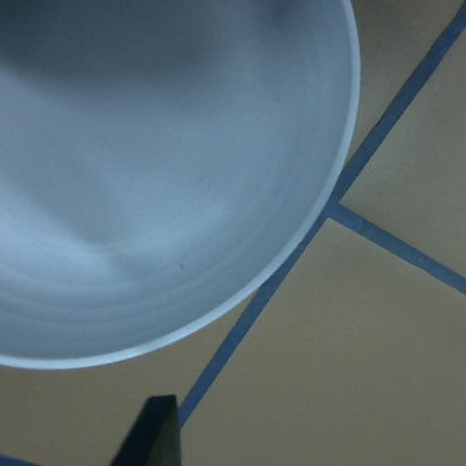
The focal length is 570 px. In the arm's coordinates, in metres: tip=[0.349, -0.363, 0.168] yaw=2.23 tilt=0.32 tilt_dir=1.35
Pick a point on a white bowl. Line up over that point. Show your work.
White bowl: at (134, 74)
Going straight down, the gripper lands at: (263, 196)
Offset right in the picture ≈ -0.058 m
Offset up in the picture ≈ 0.077 m
Picture right, in the arm's axes = (cos(yaw), sin(yaw)) = (cos(2.23), sin(2.23)) = (-0.612, 0.790)
Picture up, in the arm's axes = (-sin(yaw), cos(yaw)) = (-0.790, -0.612)
Move = offset right · picture right + offset up · picture up = -0.058 · (-0.612, 0.790) + 0.077 · (-0.790, -0.612) = (-0.025, -0.093) m
Target = tip + move = (0.349, -0.363) + (-0.025, -0.093) = (0.324, -0.456) m
Distance to move = √((-0.025)² + (-0.093)²) = 0.096 m
Lined up already (within 0.02 m)? 0.096 ≥ 0.02, so no
